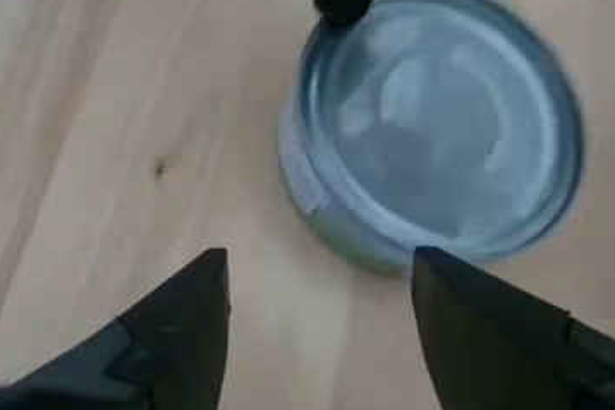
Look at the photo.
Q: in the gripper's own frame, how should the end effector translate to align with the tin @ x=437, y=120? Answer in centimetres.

3.9cm right and 1.9cm up

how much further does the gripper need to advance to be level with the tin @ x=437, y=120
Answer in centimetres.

about 5.8cm

